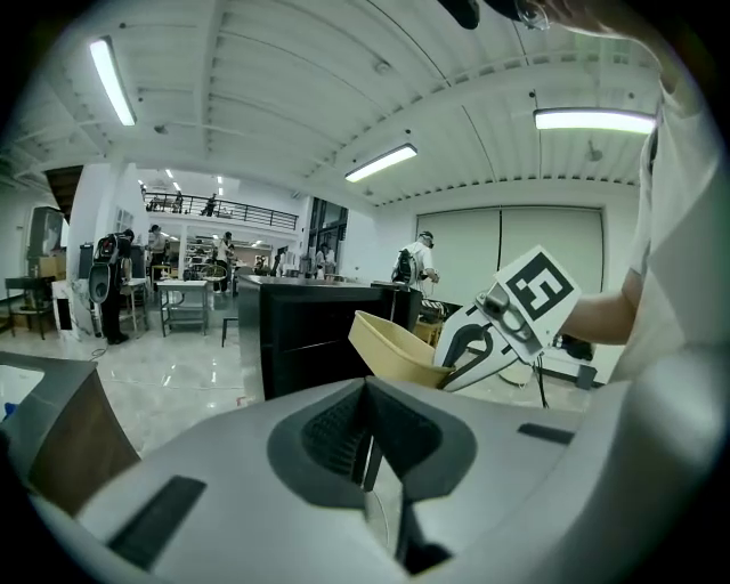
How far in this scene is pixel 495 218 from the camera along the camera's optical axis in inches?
99.06

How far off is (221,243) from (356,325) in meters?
4.792

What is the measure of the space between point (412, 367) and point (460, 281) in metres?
3.401

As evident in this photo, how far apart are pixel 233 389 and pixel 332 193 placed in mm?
3758

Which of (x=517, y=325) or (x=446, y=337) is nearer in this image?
(x=517, y=325)

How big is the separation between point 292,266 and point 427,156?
470.2cm

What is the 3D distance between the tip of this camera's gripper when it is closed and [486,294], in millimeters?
155

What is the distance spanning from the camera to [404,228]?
3.676m

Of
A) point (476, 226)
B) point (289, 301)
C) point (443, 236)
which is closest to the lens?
point (289, 301)

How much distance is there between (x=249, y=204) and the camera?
14.835 ft

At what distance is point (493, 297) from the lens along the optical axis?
0.163 metres

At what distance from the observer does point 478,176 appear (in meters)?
2.232

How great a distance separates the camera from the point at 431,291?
3.464m

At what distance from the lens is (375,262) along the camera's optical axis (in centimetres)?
420.2

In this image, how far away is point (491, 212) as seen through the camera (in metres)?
2.557

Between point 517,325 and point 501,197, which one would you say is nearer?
point 517,325

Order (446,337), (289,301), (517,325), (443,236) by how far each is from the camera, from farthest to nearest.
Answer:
(443,236), (289,301), (446,337), (517,325)

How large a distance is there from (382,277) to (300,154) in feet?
9.751

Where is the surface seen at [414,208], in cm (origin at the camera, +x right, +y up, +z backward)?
(108.1, 183.5, -345.9)

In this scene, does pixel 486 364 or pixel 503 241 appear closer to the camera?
pixel 486 364

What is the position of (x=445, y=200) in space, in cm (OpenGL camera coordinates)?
(158.1, 181.3, -297.4)

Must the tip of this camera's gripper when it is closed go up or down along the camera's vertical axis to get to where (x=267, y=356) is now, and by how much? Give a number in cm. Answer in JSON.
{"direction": "down", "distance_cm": 6.6}

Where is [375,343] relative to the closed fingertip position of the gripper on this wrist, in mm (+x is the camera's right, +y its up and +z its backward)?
(5, -9, -92)

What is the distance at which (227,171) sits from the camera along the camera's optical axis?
2.313 m

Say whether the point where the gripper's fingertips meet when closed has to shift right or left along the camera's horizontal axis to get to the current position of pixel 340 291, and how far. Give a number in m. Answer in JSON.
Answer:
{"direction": "left", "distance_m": 0.064}

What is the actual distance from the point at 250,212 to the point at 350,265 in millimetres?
3752

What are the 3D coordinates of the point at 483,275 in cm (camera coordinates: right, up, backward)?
(213.7, 30.4, -275.8)
